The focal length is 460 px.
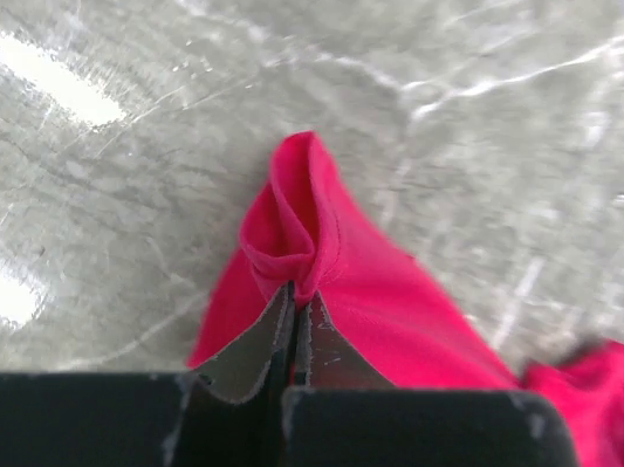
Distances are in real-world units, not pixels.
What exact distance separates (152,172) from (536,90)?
9.29 inches

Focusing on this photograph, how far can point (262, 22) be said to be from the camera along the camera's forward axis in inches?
8.57

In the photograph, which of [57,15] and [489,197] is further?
[489,197]

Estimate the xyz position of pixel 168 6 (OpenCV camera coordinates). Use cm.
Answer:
(-6.3, -9.9, 20.2)

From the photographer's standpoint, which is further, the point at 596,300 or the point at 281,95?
the point at 596,300

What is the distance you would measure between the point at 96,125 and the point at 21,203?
4.5 cm

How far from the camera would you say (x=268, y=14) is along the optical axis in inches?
8.58

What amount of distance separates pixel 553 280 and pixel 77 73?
0.316 m

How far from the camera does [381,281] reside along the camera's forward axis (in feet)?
0.790

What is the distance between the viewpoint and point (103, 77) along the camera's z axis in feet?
0.647

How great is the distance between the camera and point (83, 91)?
19.5 cm

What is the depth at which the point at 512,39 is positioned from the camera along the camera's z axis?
0.895 feet

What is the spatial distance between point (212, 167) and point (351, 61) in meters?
0.091

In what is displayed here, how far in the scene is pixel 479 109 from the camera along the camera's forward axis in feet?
0.895

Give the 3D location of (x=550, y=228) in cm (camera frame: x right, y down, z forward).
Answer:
(16.5, -0.3, 31.3)

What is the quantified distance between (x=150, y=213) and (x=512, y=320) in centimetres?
24.7

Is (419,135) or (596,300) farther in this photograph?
(596,300)

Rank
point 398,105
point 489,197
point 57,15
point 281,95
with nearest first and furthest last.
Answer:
point 57,15
point 281,95
point 398,105
point 489,197

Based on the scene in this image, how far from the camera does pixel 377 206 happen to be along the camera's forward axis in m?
0.258

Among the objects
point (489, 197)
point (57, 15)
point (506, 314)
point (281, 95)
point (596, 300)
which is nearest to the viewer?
point (57, 15)

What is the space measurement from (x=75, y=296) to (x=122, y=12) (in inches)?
4.96

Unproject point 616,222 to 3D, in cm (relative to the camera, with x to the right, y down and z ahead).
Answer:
(22.9, -0.8, 33.8)

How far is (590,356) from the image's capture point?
0.353 metres
